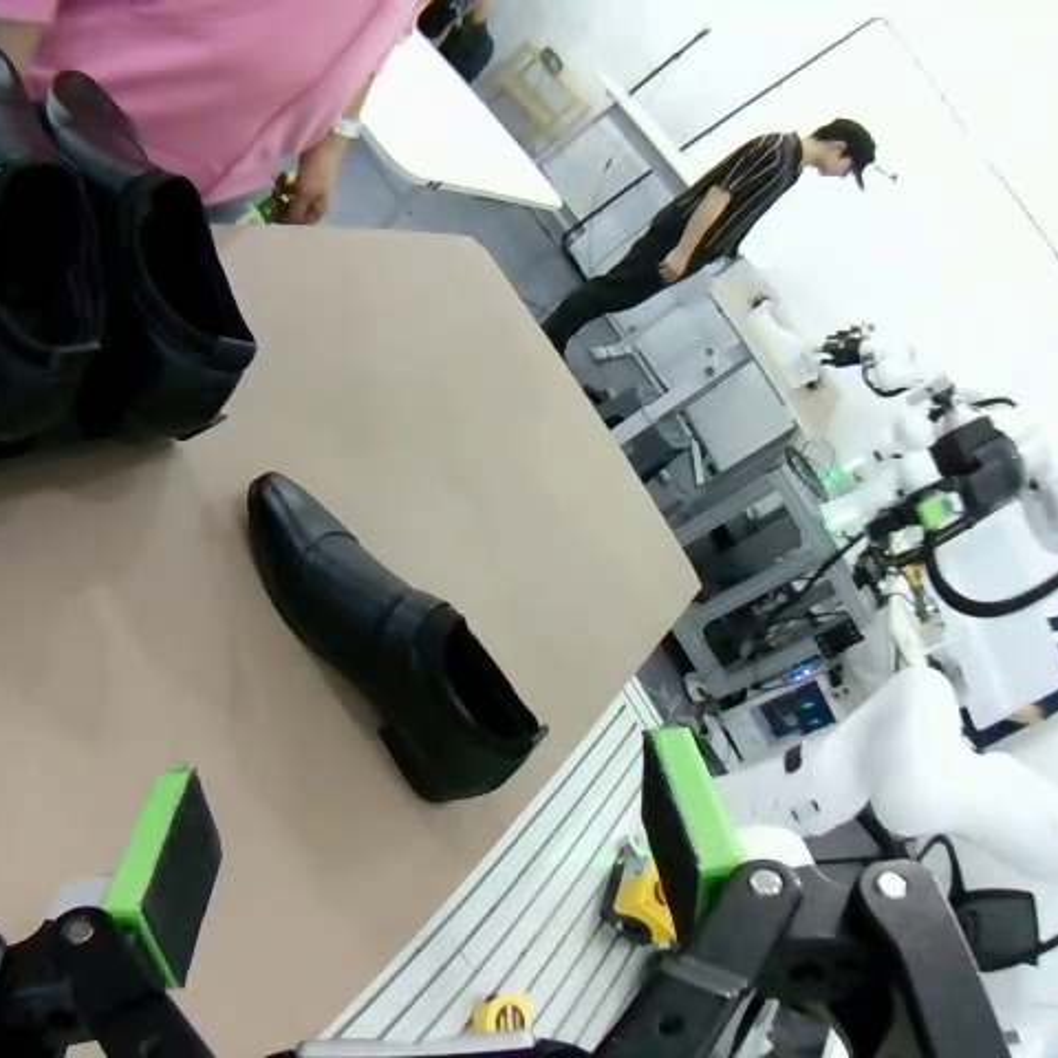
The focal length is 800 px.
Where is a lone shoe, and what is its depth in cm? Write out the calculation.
Position in the image: (393, 644)
Edges: (264, 476), (499, 784)
Apparent size = √((499 − 264)² + (784 − 476)²) = 387 px
Real size ≈ 27.0 cm
Depth = focal length × real size / apparent size = 800 × 27.0 / 387 = 55.8 cm
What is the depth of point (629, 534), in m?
0.98
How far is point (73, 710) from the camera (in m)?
0.42
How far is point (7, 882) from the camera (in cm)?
34.6
